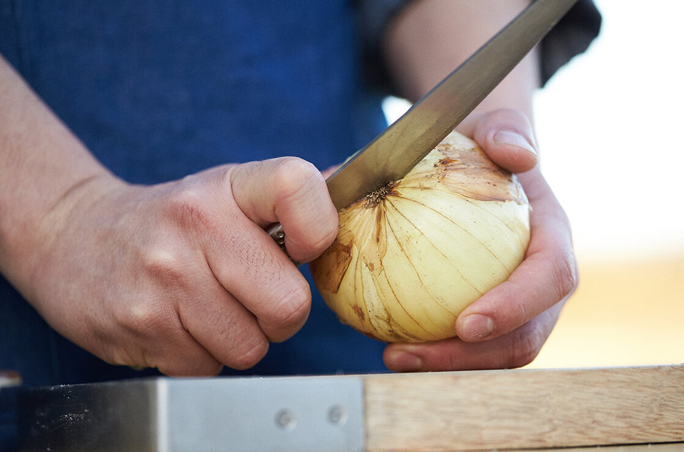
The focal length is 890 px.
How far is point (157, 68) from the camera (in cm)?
47.5
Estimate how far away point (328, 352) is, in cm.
46.8
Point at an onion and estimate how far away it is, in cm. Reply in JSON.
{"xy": [424, 245], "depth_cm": 34.1}
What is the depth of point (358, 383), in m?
0.266
